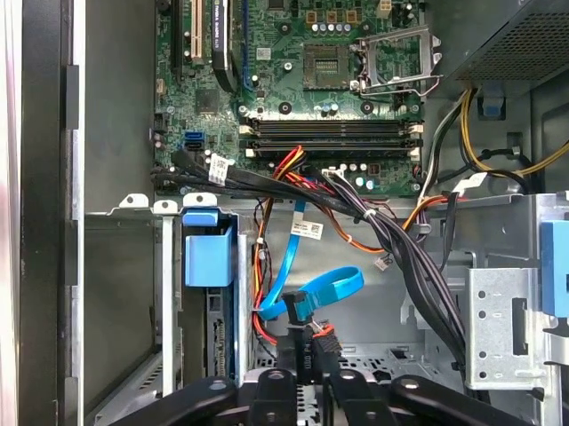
The depth at the surface at (177, 59) is 32 cm.
The surface at (249, 298) appears at a camera distance of 21 cm.
The depth of the surface at (370, 240) is 33 cm.
The camera's distance to the surface at (531, 175) comes out to 30 cm.
